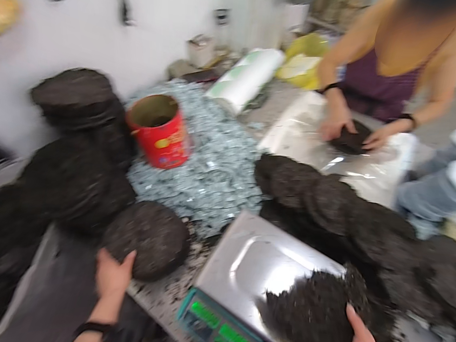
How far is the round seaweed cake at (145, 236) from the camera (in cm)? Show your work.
Edges: (120, 212), (177, 268)
True size: about 21.4 cm
Size in the image = sqrt((177 - 120)^2 + (268 - 212)^2) = 80 px
Focal length: about 220 px
Distance = focal length * true size / size in the image = 220 * 21.4 / 80 = 58.9 cm
